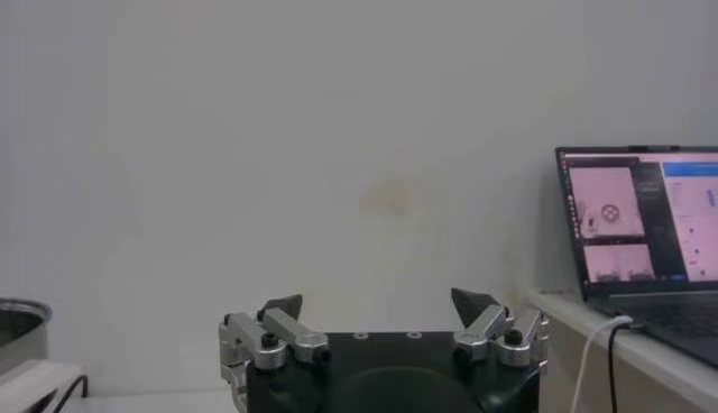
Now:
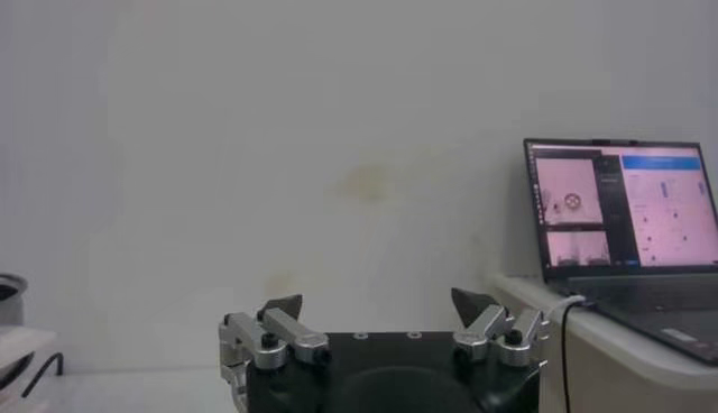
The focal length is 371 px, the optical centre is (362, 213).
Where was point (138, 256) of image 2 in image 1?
[161, 276]
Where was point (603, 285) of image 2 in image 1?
[649, 304]
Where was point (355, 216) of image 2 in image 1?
[379, 231]
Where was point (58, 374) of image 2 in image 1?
[84, 396]
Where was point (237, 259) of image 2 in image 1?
[260, 278]
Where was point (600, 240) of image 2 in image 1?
[642, 254]
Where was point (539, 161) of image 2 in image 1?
[572, 170]
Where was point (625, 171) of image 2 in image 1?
[666, 178]
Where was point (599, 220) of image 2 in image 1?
[640, 232]
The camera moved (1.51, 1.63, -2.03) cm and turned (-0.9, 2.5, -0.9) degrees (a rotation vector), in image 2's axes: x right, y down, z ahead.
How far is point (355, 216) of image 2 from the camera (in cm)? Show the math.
Match in image 1: (379, 231)
Lens distortion: small
Without the rotation = (379, 231) rotated by (0.9, -2.5, 0.9) degrees = (363, 225)
Shift in y = 225 - 216 = 9 px, too small to triangulate
Depth ≈ 65.5 cm
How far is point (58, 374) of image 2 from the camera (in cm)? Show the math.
Match in image 1: (84, 396)
Lens distortion: small
Without the rotation = (84, 396) rotated by (0.9, -2.5, 0.9) degrees = (57, 390)
Shift in y = 390 - 374 = 16 px
Pixels from centre = 390 - 213 = 177 px
Depth = (focal length × move down - pixels from centre × move ahead) / shift = (371 × 1.63 - 177 × (-2.03)) / 16 = (604.73 - (-359.31)) / 16 = 964.04 / 16 = 60.3 cm
